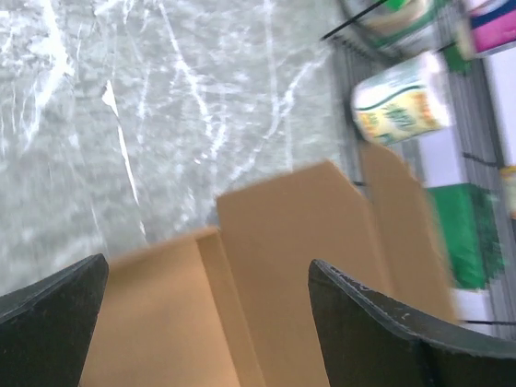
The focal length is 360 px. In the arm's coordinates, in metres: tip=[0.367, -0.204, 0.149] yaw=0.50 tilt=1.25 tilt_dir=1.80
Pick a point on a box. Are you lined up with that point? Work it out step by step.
Box: pixel (205, 352)
Spot straight below the gripper: (90, 288)
Gap right in the picture ≈ 0.102 m
Gap up in the picture ≈ -0.045 m
Picture right, in the arm's axes = (cos(yaw), sin(yaw)) = (cos(0.50), sin(0.50)) = (0.878, 0.479)
Picture up, in the arm's axes = (-sin(yaw), cos(yaw)) = (-0.479, 0.878)
Move = gap right * picture right + gap up * picture up = 0.102 * (0.878, 0.479) + (-0.045) * (-0.479, 0.878) = (0.111, 0.009) m
Goal = tip + move = (0.367, -0.204) + (0.111, 0.009) = (0.478, -0.195) m
Distance to move = sqrt(0.111^2 + 0.009^2) = 0.111 m
Lined up (within 0.02 m)? 0.111 >= 0.02, so no
